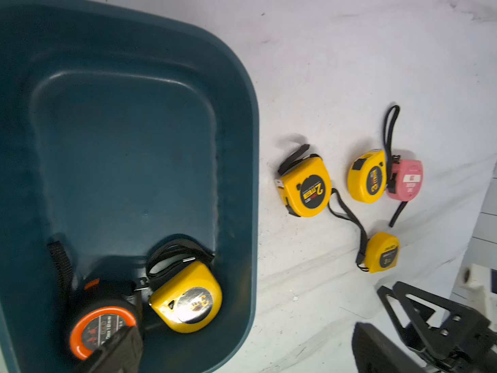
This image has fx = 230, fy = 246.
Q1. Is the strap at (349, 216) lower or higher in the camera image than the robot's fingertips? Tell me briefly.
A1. In the camera image, the strap at (349, 216) appears higher than the robot's fingertips.

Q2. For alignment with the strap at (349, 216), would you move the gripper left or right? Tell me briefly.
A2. The answer is right.

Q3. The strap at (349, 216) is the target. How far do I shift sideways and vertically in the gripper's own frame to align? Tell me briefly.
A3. Move the gripper 15.9 cm right and 7.4 cm down.

